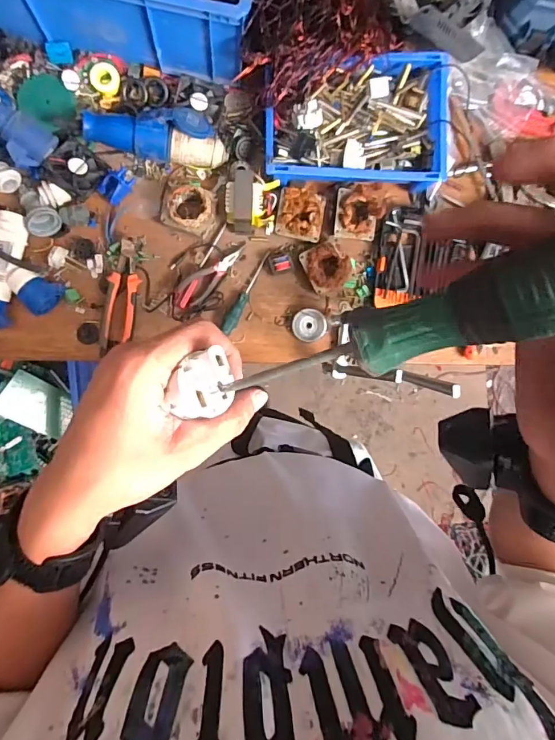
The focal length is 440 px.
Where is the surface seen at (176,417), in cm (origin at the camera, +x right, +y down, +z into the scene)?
(-5.4, 2.5, 23.9)

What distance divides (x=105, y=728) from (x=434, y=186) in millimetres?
848

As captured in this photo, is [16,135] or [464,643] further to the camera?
[16,135]

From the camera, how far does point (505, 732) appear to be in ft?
0.68

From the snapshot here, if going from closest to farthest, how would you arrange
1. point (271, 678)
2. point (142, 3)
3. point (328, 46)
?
1. point (271, 678)
2. point (142, 3)
3. point (328, 46)

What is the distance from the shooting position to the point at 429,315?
16.4 centimetres

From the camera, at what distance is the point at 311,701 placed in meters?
0.22

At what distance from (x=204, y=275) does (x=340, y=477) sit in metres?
0.47

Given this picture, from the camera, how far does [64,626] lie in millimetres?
309

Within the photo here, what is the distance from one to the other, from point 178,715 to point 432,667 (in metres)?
0.13

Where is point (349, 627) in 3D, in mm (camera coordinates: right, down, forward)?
(40, 143, 252)

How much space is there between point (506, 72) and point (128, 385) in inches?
37.63

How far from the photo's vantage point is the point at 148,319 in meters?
0.78

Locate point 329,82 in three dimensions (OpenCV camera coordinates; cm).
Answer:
(8.9, -49.3, 72.0)

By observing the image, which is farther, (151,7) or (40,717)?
(151,7)

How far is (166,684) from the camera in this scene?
0.23m

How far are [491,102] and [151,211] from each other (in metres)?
0.70

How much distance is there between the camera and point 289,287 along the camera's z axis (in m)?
0.81

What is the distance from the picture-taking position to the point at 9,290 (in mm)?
732

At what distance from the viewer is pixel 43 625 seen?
0.942ft

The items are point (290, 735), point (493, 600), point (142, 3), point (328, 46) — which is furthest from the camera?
point (328, 46)

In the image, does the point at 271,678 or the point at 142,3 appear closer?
the point at 271,678

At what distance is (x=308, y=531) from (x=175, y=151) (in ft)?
2.15
